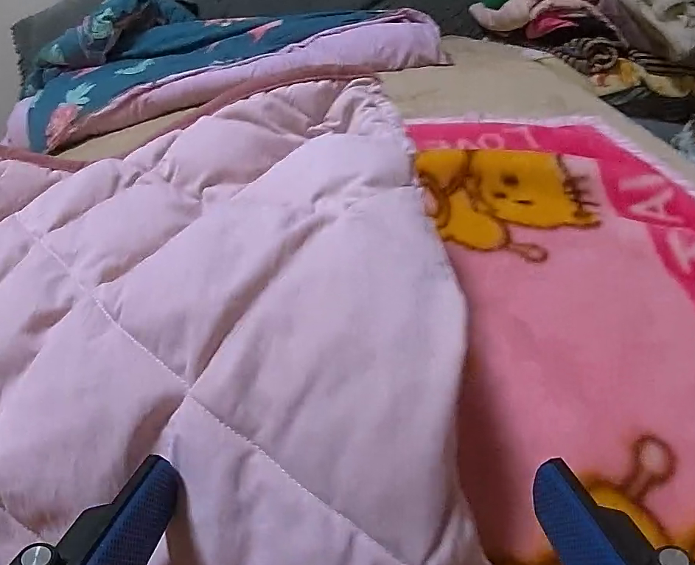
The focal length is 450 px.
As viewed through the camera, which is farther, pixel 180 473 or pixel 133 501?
pixel 180 473

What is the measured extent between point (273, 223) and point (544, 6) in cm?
142.5

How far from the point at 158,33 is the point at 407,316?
148.0cm

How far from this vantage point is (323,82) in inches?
9.05

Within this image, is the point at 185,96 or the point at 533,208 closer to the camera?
the point at 533,208

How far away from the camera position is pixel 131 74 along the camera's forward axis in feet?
3.484

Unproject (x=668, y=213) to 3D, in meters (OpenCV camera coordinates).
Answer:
(0.265, -0.066, 0.305)

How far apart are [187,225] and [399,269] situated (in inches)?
3.46

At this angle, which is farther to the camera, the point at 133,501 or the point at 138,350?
the point at 138,350

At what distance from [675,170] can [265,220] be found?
1.482 ft

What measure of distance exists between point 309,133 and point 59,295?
5.53 inches

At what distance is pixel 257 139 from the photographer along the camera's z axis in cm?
21.4

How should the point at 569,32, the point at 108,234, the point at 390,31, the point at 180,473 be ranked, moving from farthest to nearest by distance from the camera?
the point at 569,32 > the point at 390,31 > the point at 108,234 > the point at 180,473

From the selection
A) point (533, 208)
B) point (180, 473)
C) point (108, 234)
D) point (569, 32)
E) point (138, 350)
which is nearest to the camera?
point (180, 473)

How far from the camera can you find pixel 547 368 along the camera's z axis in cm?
20.4

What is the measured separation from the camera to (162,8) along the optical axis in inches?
49.64

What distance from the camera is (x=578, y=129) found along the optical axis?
49.4cm

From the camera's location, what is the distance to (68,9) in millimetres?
1513

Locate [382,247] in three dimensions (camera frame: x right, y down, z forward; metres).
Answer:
(0.012, -0.012, 0.150)

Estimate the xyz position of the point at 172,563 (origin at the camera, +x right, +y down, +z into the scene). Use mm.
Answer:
(-48, 74, 98)

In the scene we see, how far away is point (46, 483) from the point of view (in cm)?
10.1

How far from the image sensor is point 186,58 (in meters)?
1.097

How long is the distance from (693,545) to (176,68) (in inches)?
51.80
